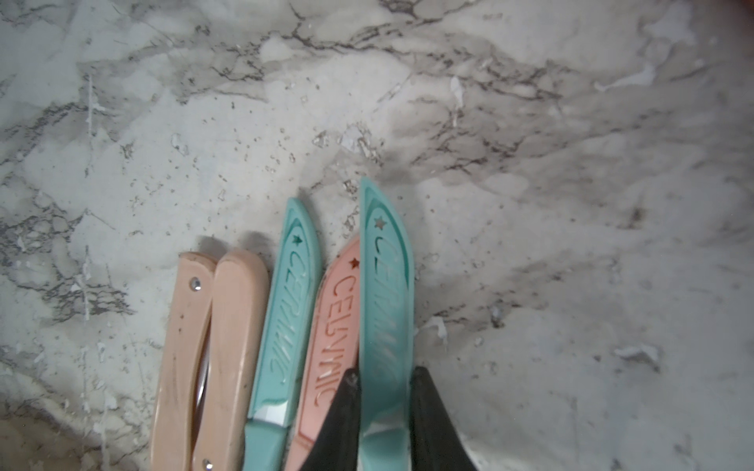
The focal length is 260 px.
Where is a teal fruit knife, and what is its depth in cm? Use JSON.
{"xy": [385, 305], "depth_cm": 8.9}
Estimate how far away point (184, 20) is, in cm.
12.1
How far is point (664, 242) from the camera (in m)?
0.081
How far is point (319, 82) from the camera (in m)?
0.107
